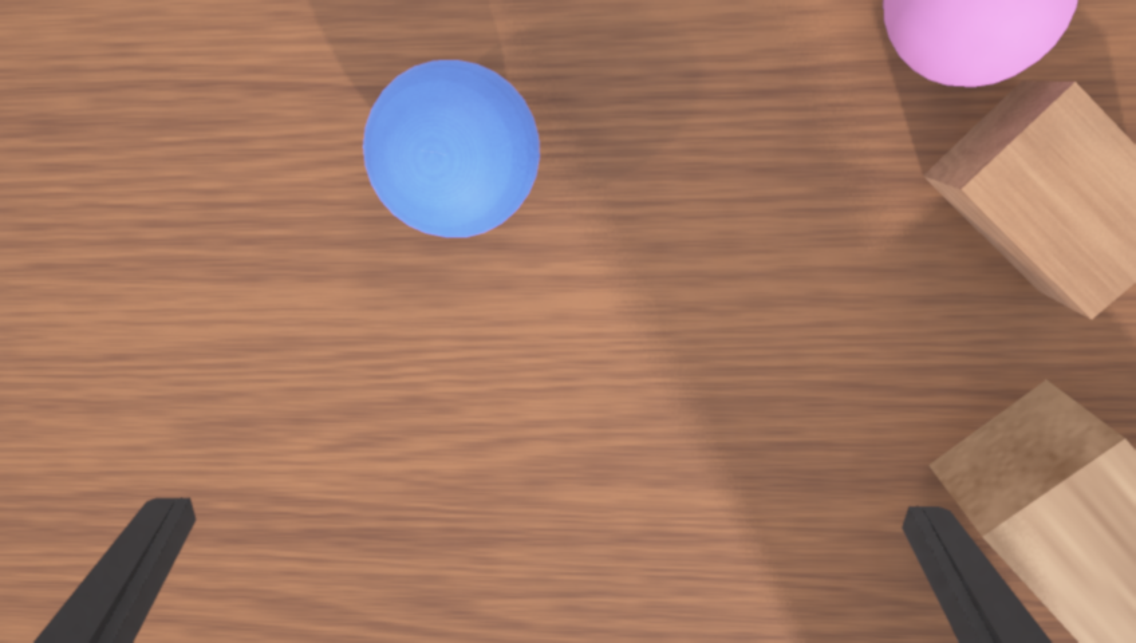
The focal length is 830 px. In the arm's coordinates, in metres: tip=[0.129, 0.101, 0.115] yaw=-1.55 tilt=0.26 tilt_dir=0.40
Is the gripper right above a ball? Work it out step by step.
Ball: at (452, 148)
Where the gripper would land: (594, 290)
Gap right in the picture ≈ -0.031 m
Gap up in the picture ≈ 0.042 m
Picture right, in the arm's axes = (cos(yaw), sin(yaw)) = (cos(-1.55), sin(-1.55)) = (0.021, -1.000)
Picture up, in the arm's axes = (-sin(yaw), cos(yaw)) = (1.000, 0.021)
Move = gap right × picture right + gap up × picture up = -0.031 × (0.021, -1.000) + 0.042 × (1.000, 0.021) = (0.041, 0.032) m
Target = tip + move = (0.129, 0.101) + (0.041, 0.032) = (0.170, 0.133) m
Length of the move = √(0.041² + 0.032²) = 0.052 m
Lined up (within 0.02 m)? 0.052 ≥ 0.02, so no
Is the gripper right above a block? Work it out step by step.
Block: at (1050, 192)
Where the gripper would land: (594, 290)
Gap right in the picture ≈ 0.106 m
Gap up in the picture ≈ 0.035 m
Picture right, in the arm's axes = (cos(yaw), sin(yaw)) = (cos(-1.55), sin(-1.55)) = (0.021, -1.000)
Picture up, in the arm's axes = (-sin(yaw), cos(yaw)) = (1.000, 0.021)
Move = gap right × picture right + gap up × picture up = 0.106 × (0.021, -1.000) + 0.035 × (1.000, 0.021) = (0.037, -0.105) m
Target = tip + move = (0.129, 0.101) + (0.037, -0.105) = (0.166, -0.004) m
Length of the move = √(0.037² + (-0.105)²) = 0.111 m
Lined up (within 0.02 m)? 0.111 ≥ 0.02, so no
